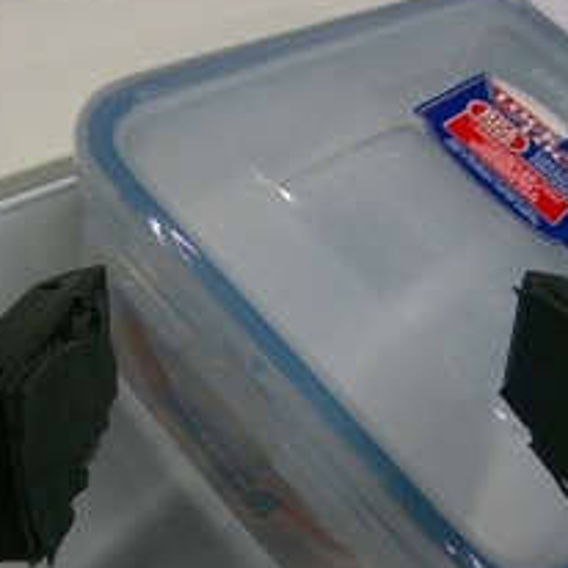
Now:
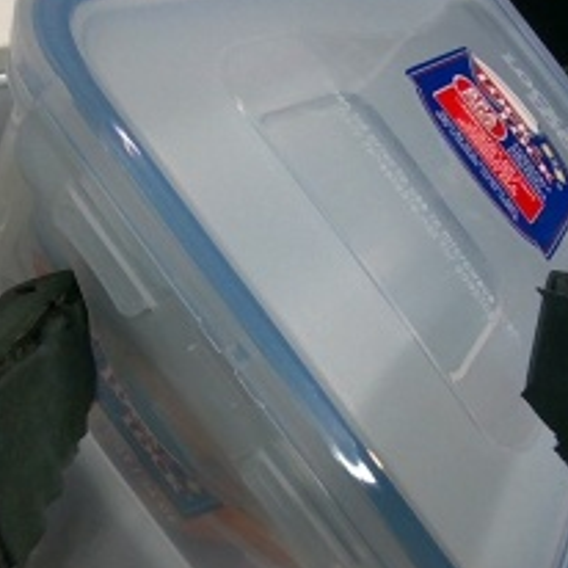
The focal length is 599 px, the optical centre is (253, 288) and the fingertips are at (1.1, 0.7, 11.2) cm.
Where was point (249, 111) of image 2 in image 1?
[269, 180]
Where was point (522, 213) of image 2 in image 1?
[544, 217]
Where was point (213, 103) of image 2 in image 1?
[237, 178]
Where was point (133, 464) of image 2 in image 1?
[215, 474]
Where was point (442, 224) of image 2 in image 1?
[450, 240]
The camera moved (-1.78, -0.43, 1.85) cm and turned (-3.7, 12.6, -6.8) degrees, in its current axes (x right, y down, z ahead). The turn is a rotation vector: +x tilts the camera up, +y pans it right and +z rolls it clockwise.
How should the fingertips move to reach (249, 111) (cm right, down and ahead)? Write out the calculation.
Match in image 1: (269, 180)
Lens distortion: small
With the camera's turn undone = (269, 180) rotated by (3.7, -12.6, 6.8) degrees = (151, 132)
Disparity in x = 151 - 249 = -98 px
Pixels from centre = 151 - 253 = -102 px
Depth = (focal length · move right - pixels from centre · move ahead) / disparity = (599 · (-1.78) - (-102) · 1.85) / (-98) = (-1066.22 - (-188.7)) / (-98) = -877.52 / (-98) = 9.0 cm
Right of the camera = (x - centre x) · depth / focal length = (249 - 253) · 9.0 / 599 = -0.1 cm
Down from the camera = (y - centre y) · depth / focal length = (111 - 288) · 9.0 / 599 = -2.7 cm
From the fingertips = (right, down, depth) - fingertips = (-0.1, -2.7, 9.0) - (1.1, 0.7, 11.2) = (-1.2, -3.4, -2.2) cm
Is that point where the fingertips would close? no
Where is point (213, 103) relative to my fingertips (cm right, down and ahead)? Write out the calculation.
Match in image 1: (237, 178)
Lens distortion: small
With the camera's turn undone = (237, 178) rotated by (3.7, -12.6, 6.8) degrees = (118, 124)
Disparity in x = 118 - 213 = -95 px
Pixels from centre = 118 - 253 = -135 px
Depth = (focal length · move right - pixels from centre · move ahead) / disparity = (599 · (-1.78) - (-135) · 1.85) / (-95) = (-1066.22 - (-249.75)) / (-95) = -816.47 / (-95) = 8.6 cm
Right of the camera = (x - centre x) · depth / focal length = (213 - 253) · 8.6 / 599 = -0.6 cm
Down from the camera = (y - centre y) · depth / focal length = (103 - 288) · 8.6 / 599 = -2.7 cm
From the fingertips = (right, down, depth) - fingertips = (-0.6, -2.7, 8.6) - (1.1, 0.7, 11.2) = (-1.7, -3.4, -2.6) cm
Is that point where the fingertips would close? no
